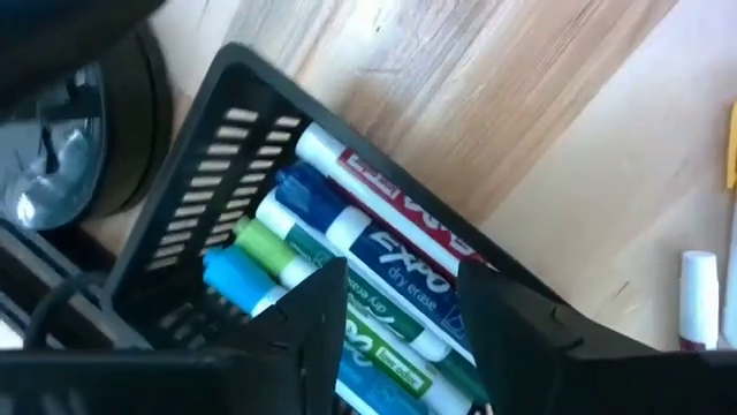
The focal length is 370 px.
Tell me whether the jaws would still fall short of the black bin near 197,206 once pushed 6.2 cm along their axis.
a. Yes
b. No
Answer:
b. No
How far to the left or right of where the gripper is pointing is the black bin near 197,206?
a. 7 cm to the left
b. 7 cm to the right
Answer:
a. 7 cm to the left
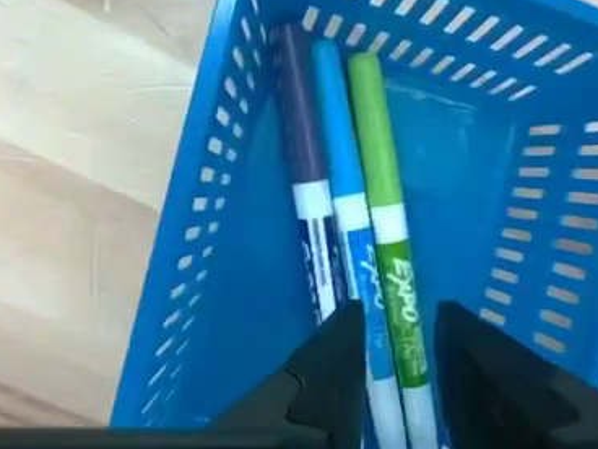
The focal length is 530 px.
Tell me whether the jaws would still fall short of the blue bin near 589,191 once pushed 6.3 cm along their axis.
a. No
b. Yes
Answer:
a. No
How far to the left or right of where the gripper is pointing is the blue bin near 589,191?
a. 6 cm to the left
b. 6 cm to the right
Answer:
b. 6 cm to the right
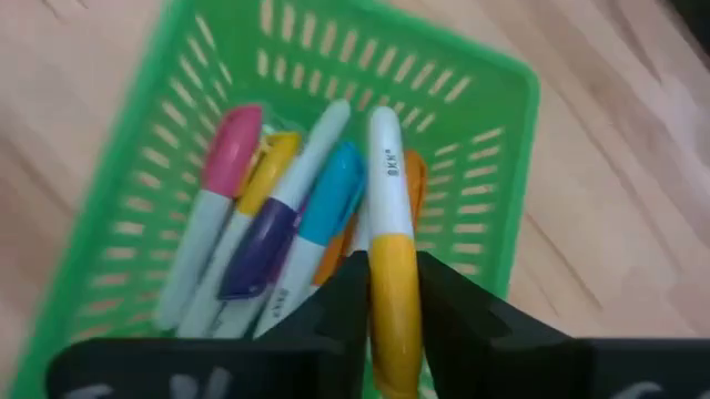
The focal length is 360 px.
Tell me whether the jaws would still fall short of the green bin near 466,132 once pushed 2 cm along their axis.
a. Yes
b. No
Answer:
a. Yes
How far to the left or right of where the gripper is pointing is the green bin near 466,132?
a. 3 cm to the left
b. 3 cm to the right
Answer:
b. 3 cm to the right
